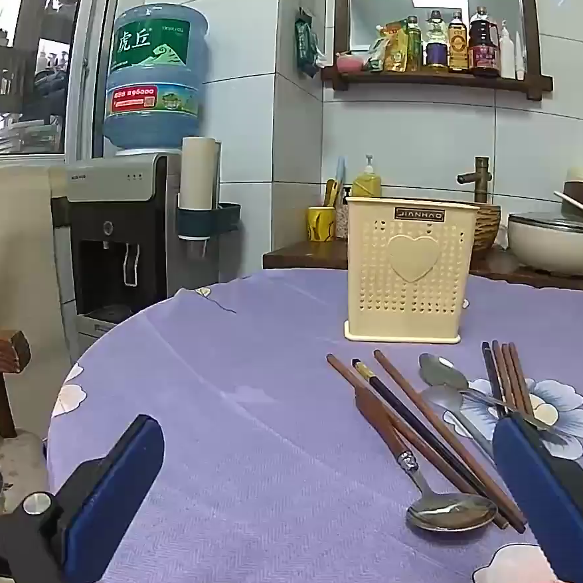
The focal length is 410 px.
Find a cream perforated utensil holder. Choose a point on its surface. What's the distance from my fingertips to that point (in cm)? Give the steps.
Where the fingertips would meet: at (326, 405), depth ≈ 13.1 cm
Cream perforated utensil holder: at (412, 267), depth ≈ 42.6 cm
Ahead = object depth - fingertip depth = 42.6 - 13.1 = 29.5 cm
Right of the fingertips ≈ 9.0 cm
Down from the fingertips ≈ -6.7 cm
Straight-line distance = sqrt(ahead^2 + right^2 + down^2) = sqrt(29.5^2 + 9.0^2 + (-6.7)^2) = 31.6 cm
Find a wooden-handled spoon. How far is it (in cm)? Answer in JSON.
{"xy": [450, 512], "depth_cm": 18.0}
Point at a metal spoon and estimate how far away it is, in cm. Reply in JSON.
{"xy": [443, 372], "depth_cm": 34.9}
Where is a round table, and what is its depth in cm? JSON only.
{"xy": [261, 533], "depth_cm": 18.1}
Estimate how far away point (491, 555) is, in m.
0.162
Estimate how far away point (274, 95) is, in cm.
96.7
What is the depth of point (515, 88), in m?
1.098
